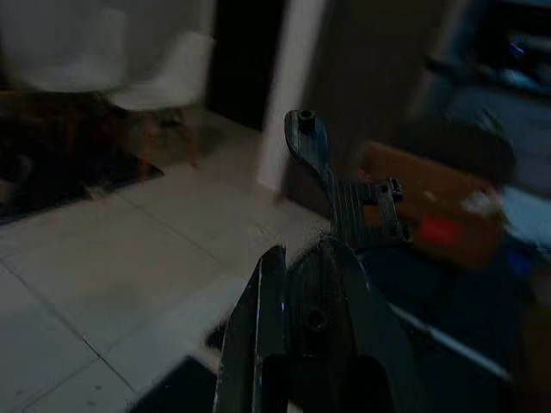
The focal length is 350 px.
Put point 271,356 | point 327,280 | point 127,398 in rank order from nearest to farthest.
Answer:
point 271,356 < point 327,280 < point 127,398

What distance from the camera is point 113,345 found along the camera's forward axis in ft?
3.366

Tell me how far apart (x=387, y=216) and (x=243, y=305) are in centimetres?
7.4

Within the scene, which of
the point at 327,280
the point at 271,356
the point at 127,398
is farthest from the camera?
the point at 127,398

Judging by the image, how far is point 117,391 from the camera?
0.924 metres

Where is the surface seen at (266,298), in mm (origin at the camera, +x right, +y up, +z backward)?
(-2, -22, -78)

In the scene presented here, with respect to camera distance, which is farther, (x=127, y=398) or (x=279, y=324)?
(x=127, y=398)

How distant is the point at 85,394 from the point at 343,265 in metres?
1.076

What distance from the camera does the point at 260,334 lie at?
70mm

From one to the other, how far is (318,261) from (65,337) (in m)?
1.169

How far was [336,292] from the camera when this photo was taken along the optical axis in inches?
3.27

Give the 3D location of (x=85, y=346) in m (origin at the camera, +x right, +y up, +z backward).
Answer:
(-0.540, -0.418, -1.010)

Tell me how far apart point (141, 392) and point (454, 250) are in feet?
3.094

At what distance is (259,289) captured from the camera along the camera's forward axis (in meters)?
0.081

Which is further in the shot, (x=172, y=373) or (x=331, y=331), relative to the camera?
(x=172, y=373)

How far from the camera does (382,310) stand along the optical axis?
0.076 m

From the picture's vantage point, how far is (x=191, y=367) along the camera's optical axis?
98.6 cm

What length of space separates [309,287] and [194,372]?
1.016 meters

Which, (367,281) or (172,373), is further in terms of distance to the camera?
(172,373)

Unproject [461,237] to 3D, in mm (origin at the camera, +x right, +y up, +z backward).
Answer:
(526, -103, -977)

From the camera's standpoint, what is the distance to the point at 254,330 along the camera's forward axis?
74 mm

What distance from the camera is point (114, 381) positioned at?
941 mm

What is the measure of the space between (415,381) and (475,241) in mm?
1048
